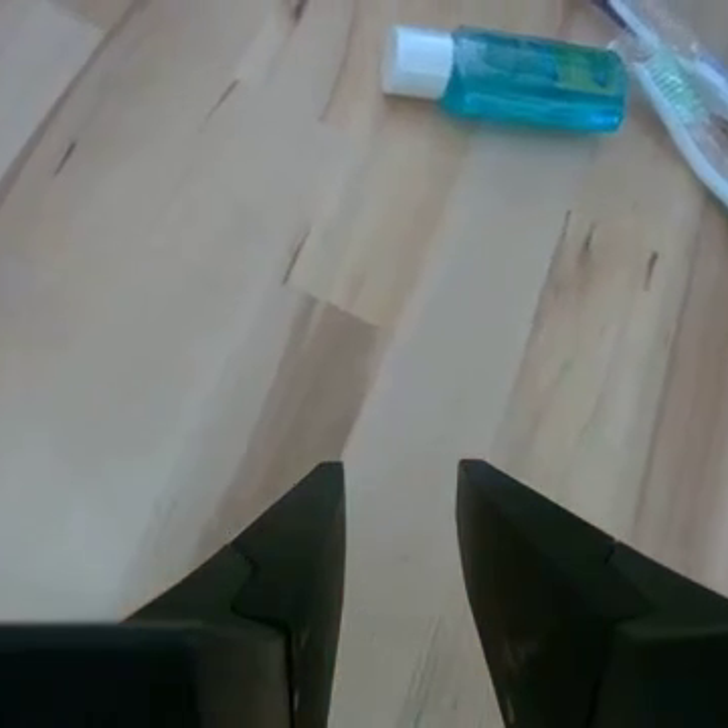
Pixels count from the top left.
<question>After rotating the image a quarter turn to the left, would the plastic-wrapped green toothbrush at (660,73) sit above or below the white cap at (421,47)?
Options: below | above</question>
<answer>above</answer>
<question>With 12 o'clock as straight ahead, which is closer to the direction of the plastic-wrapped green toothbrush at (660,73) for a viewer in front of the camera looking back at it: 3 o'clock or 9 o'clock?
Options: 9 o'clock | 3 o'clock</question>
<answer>9 o'clock</answer>
